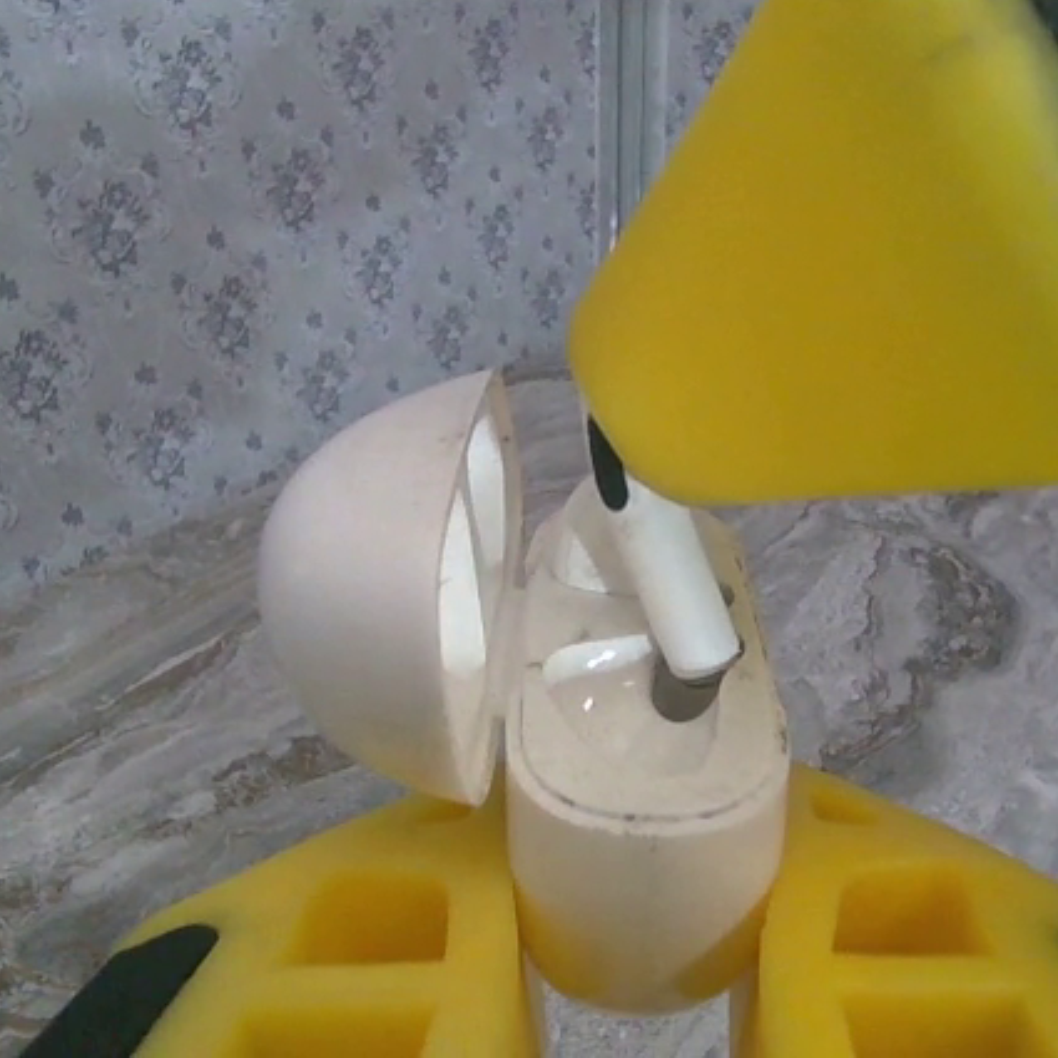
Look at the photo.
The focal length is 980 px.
**Question:** I'm curious how wide the lid at pixel (392, 533) is. Answer in inches.
**Answer:** 0.7 inches

**Question:** how long the lid at pixel (392, 533) in real life
Answer in inches.
**Answer:** 1.1 inches

